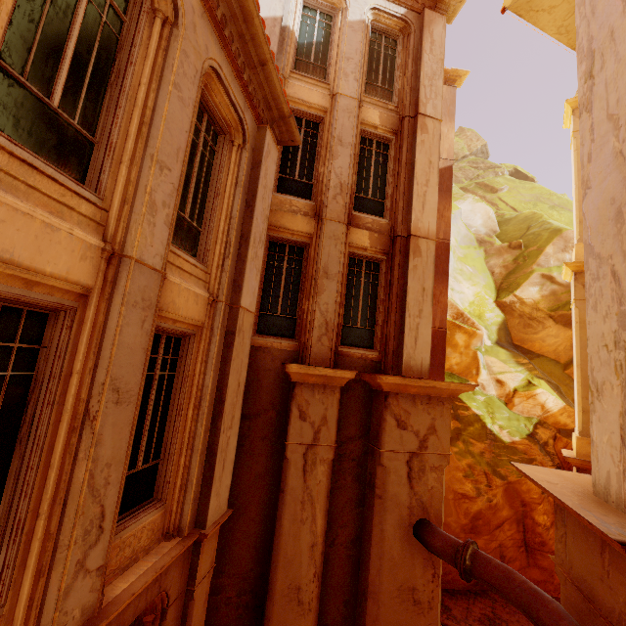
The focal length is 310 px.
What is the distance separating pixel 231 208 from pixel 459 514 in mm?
13509

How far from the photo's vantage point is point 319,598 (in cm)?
692

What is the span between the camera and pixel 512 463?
6652mm

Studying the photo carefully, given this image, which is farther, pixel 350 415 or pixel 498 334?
pixel 498 334

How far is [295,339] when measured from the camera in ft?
26.3

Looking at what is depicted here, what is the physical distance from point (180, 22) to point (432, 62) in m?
8.91

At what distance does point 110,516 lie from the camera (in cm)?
349

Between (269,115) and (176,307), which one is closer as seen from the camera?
(176,307)

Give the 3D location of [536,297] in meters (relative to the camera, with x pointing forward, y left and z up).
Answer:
(18.94, -13.52, 0.92)

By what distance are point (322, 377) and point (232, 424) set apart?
234cm

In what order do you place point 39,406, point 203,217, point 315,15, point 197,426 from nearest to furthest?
point 39,406 → point 197,426 → point 203,217 → point 315,15

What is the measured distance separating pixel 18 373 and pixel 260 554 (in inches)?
259

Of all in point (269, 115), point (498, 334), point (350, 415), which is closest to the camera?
point (269, 115)

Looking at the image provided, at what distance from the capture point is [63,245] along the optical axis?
2898 mm

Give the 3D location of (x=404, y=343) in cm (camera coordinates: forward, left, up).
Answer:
(818, -239, -81)

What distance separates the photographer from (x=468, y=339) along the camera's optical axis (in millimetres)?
16031

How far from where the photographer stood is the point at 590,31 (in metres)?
6.07

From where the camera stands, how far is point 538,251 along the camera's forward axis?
20281mm

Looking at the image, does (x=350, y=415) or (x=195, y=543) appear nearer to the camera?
(x=195, y=543)

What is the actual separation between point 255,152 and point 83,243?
4.41m

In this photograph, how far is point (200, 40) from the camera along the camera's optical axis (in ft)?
14.5

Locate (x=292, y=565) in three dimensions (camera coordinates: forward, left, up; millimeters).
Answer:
(6820, 437, -5510)

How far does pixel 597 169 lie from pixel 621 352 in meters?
3.30
